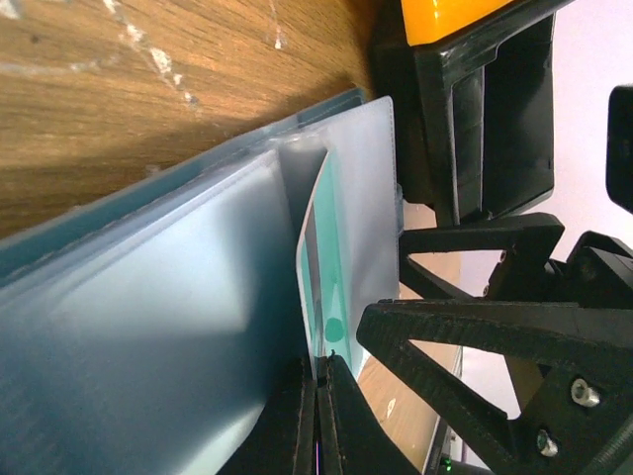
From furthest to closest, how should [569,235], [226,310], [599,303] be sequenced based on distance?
[569,235], [599,303], [226,310]

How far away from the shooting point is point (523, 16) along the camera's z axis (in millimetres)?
125

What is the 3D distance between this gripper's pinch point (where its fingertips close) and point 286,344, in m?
0.012

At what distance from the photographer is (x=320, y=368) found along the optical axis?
8.8cm

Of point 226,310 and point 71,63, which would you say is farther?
point 226,310

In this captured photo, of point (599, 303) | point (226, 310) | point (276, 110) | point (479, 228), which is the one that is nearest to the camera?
point (226, 310)

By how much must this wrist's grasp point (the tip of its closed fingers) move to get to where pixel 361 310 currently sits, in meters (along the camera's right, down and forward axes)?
(0.016, -0.010, 0.043)

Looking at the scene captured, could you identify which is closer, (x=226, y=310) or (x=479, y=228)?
(x=226, y=310)

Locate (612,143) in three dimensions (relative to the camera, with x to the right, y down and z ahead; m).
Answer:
(0.107, -0.035, 0.138)

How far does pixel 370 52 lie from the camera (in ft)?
0.521

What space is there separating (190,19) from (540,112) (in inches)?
9.17

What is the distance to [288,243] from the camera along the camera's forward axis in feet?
0.319

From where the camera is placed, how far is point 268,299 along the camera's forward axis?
0.090 meters

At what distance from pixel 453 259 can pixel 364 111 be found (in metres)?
0.406

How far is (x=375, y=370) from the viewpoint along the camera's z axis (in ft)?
0.648

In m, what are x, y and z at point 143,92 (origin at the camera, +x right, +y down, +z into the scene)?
(-0.029, -0.025, 0.064)

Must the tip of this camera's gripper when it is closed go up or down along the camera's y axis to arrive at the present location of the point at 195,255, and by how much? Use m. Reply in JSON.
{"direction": "up", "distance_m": 0.032}

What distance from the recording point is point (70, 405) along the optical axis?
51 mm

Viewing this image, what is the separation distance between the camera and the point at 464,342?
0.113 meters

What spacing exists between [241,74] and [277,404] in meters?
0.070

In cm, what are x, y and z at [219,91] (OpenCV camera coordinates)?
(-2.0, -3.1, 8.1)

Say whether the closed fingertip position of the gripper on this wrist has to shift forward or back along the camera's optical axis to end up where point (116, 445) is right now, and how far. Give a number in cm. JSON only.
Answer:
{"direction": "back", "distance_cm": 3.8}

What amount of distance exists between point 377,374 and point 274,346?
0.125 metres

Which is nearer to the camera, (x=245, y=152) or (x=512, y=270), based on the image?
(x=245, y=152)

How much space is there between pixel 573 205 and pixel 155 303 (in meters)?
0.623

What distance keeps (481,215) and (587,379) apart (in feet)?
0.393

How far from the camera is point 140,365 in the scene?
0.061 meters
